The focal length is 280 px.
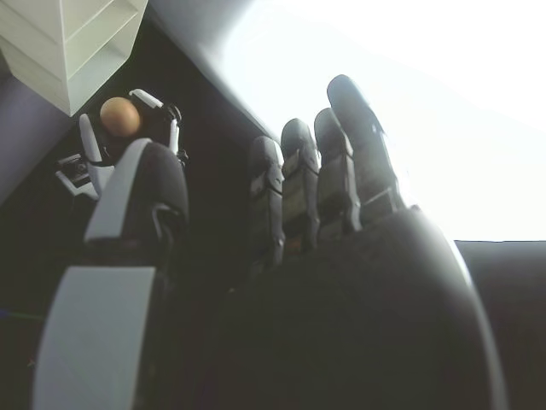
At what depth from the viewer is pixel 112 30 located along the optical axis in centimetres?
29.2

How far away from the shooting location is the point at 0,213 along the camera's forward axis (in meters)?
0.658

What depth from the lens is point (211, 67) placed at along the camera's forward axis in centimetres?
64.7
